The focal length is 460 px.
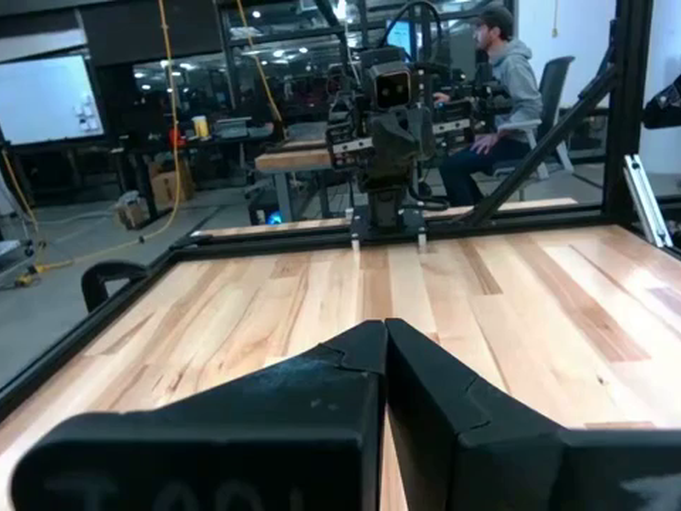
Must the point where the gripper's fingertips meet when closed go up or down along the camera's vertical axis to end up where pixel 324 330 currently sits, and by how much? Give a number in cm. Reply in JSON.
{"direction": "down", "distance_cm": 6.3}

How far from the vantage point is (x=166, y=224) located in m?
4.046

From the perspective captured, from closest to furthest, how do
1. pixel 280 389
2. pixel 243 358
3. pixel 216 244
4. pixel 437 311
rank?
pixel 280 389, pixel 243 358, pixel 437 311, pixel 216 244

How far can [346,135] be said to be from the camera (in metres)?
0.568

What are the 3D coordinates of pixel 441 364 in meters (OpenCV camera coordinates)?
(0.017, 0.019, 0.079)

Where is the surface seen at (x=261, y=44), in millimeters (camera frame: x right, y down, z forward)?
(-721, -1922, 4193)

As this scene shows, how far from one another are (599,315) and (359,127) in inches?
13.45

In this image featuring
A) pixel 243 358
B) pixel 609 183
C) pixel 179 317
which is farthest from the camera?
pixel 609 183

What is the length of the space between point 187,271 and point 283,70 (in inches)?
154.51

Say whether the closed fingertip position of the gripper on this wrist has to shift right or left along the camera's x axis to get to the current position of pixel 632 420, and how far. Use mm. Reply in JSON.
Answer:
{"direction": "right", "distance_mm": 204}

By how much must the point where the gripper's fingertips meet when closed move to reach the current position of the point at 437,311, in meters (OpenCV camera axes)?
(0.101, 0.044, 0.415)

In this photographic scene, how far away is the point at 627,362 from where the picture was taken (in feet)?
1.310

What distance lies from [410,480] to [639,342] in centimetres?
43.7

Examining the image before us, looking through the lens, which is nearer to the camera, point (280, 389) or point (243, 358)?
point (280, 389)

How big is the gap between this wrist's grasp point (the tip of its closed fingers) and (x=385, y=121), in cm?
46.9

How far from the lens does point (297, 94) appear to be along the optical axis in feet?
13.617

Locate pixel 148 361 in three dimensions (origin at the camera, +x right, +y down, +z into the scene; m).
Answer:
(-0.206, 0.113, 0.487)

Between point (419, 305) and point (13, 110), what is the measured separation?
4823mm

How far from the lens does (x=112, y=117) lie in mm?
3883

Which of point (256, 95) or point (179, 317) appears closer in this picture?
point (179, 317)

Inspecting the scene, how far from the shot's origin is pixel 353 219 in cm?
82.3

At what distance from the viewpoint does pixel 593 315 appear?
0.478 meters

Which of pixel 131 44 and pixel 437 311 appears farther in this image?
pixel 131 44

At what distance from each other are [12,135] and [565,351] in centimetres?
501.7

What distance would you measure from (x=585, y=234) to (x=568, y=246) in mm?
62

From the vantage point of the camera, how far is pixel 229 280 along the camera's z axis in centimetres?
68.6

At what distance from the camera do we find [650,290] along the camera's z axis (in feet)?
1.699
